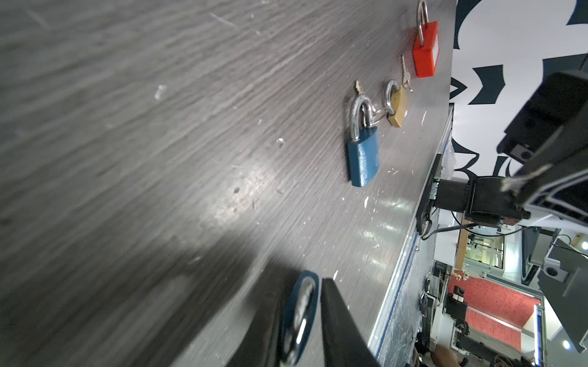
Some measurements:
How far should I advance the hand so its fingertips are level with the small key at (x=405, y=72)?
0.199 metres
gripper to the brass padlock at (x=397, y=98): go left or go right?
Right
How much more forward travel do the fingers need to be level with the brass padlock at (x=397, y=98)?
0.160 metres
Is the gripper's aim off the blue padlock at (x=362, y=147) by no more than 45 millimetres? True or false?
False
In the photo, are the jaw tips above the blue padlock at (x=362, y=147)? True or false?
False
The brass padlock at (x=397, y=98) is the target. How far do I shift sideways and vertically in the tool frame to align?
0.101 metres right, then 0.059 metres up
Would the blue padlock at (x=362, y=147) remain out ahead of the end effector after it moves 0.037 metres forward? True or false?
True
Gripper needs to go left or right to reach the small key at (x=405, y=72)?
Right
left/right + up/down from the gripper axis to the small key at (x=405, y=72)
0.123 metres right, then 0.081 metres up
